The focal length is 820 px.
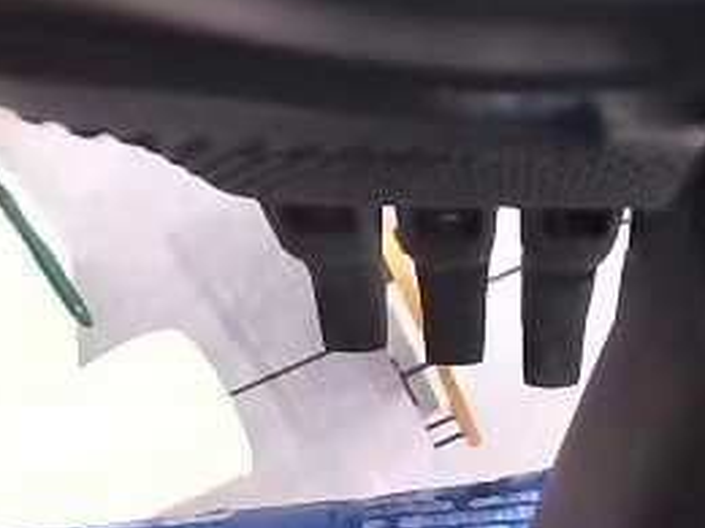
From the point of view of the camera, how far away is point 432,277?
0.506 feet

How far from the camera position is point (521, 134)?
0.062m

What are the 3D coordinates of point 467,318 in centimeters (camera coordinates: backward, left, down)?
(-16.0, -2.2, 1.0)

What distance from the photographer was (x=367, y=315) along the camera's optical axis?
15.6 centimetres

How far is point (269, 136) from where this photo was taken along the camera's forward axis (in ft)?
0.218

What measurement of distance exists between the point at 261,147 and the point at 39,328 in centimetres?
60.2

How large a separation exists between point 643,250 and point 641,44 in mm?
18

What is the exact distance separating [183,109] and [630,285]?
0.114 feet

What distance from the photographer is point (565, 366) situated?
15.0 cm

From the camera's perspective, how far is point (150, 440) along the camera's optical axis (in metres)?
0.400

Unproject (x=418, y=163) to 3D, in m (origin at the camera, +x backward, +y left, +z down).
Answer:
(-0.077, -0.006, -0.009)

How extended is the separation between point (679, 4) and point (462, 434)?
0.804 metres

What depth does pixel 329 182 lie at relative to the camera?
0.086m

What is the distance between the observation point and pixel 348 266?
0.148 meters

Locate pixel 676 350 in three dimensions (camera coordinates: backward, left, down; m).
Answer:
(-0.056, -0.023, 0.006)

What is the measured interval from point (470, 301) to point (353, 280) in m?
0.023

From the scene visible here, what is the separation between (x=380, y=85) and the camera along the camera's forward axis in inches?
2.23

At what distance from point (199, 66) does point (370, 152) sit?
0.019 m
